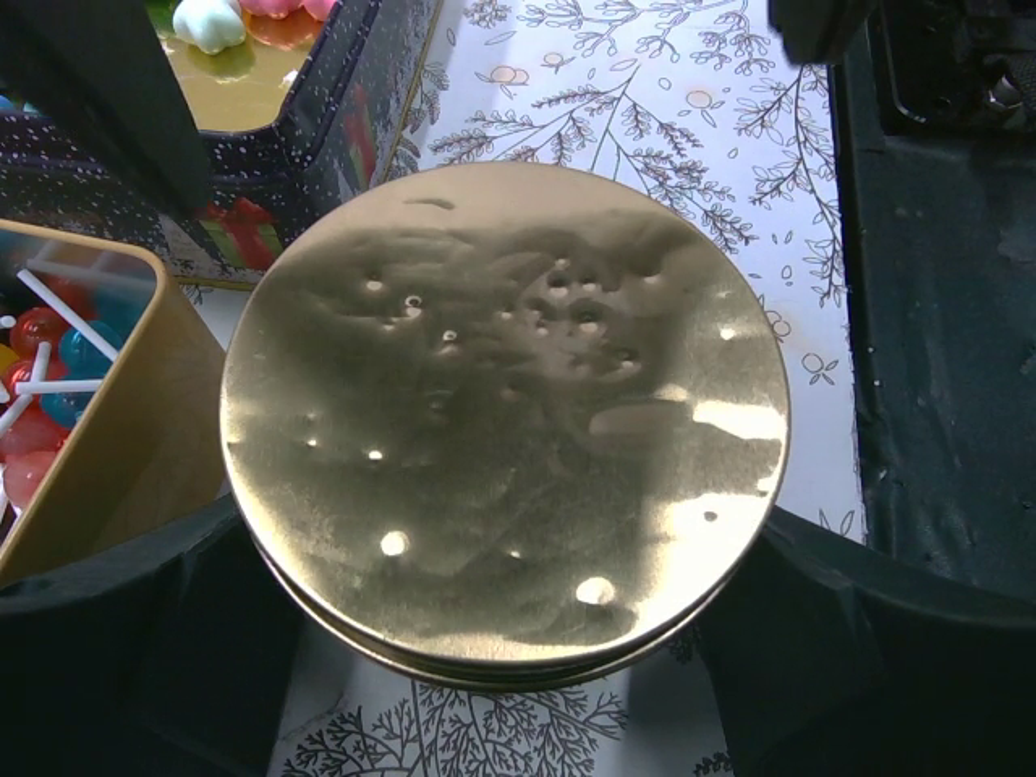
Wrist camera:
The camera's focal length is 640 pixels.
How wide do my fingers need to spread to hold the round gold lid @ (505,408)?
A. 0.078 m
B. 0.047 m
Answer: A
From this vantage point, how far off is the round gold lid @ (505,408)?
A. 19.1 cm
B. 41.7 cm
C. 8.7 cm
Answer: C
